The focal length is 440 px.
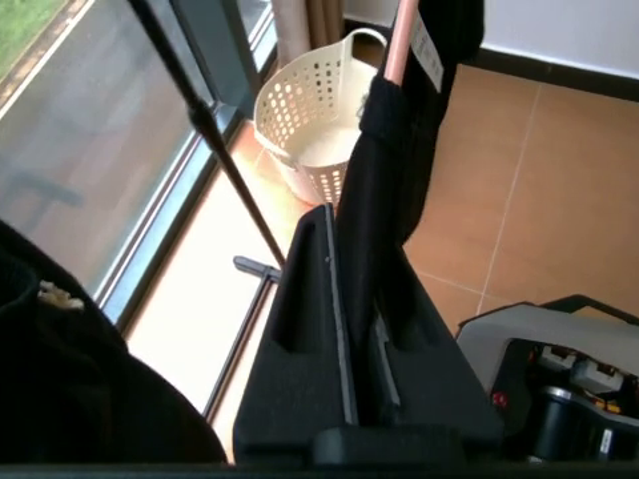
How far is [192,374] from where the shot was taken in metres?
1.269

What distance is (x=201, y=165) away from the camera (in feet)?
4.998

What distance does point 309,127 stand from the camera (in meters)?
1.503

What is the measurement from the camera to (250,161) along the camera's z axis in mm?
1578

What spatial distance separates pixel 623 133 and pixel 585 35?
0.343 metres

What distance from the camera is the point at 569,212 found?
134.8 centimetres

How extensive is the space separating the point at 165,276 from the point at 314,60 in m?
0.834

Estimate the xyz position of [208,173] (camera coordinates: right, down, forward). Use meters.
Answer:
(-0.401, -0.239, 1.551)

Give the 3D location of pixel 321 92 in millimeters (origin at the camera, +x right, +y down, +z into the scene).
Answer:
(6, -483, 1416)

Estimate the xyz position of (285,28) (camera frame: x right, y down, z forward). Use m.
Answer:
(-0.106, -0.661, 1.343)

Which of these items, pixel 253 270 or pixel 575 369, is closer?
pixel 575 369

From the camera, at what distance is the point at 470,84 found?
1612 mm

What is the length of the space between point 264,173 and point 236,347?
62.8 cm

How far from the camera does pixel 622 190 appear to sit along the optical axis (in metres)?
1.348

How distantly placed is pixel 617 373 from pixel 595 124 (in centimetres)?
90.6

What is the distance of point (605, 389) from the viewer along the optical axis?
3.039 feet

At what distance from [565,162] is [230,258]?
3.725 ft

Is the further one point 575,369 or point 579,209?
point 579,209

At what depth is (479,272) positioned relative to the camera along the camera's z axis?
51.80 inches

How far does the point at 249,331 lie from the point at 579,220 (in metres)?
1.063
